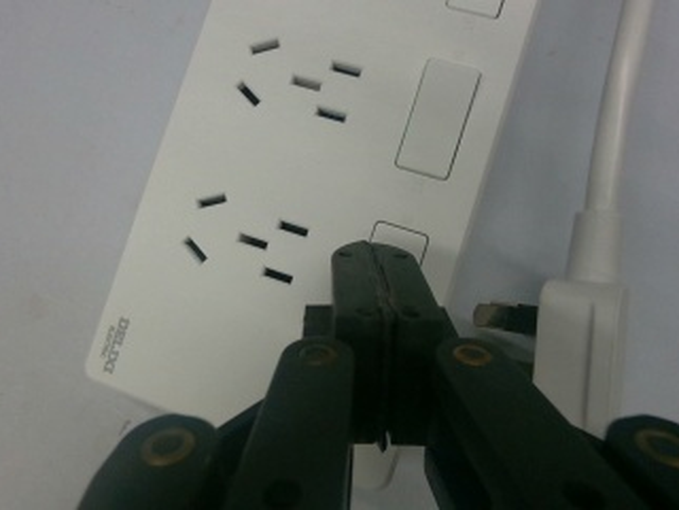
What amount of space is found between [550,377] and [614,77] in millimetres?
73

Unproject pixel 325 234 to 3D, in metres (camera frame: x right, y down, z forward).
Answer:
(-0.004, -0.005, 0.117)

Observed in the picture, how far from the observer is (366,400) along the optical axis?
78 millimetres

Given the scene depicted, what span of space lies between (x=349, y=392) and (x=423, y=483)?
0.270ft

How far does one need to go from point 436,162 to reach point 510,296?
4.8 cm

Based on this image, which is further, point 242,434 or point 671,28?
point 671,28

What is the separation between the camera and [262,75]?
0.123 metres

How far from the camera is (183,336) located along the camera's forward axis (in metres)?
0.119

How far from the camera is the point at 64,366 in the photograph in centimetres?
14.9

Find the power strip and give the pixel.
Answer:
[240,160]

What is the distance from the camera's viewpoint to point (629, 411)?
130 millimetres

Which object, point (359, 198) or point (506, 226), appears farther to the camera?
point (506, 226)

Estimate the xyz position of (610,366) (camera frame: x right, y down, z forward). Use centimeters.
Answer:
(5.7, 2.4, 9.9)

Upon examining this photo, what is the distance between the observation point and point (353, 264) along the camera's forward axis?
0.294 ft

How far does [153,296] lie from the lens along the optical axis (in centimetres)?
12.1

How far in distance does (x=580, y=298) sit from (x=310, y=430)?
74mm

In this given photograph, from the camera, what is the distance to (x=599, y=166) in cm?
11.3

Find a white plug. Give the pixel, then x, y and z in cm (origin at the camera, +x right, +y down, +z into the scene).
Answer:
[584, 319], at (5.4, 1.4, 10.2)

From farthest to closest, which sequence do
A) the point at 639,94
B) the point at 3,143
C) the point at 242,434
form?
the point at 3,143 > the point at 639,94 > the point at 242,434
